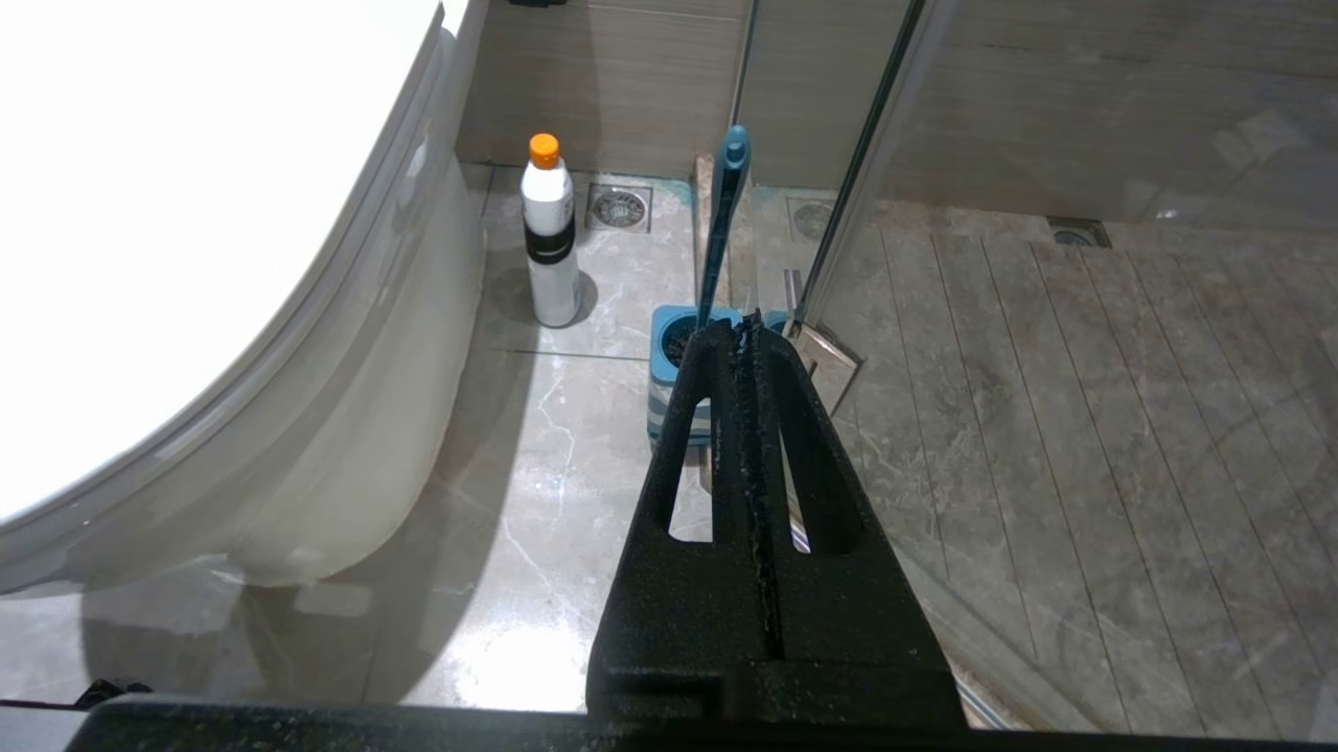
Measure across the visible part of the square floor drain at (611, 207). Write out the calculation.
True size ≈ 9.3 cm
Edge pixels: (588, 206), (649, 210)
Apparent size = √((649 − 588)² + (210 − 206)²) = 61 px
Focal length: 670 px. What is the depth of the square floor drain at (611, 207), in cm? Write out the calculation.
Depth = focal length × true size ÷ apparent size = 670 × 9.3 ÷ 61 = 102.1 cm
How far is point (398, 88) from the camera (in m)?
0.468
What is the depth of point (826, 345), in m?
0.503
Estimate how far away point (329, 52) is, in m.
0.477
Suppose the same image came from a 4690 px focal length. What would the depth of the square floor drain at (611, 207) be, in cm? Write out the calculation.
Depth = focal length × true size ÷ apparent size = 4690 × 9.3 ÷ 61 = 715.0 cm
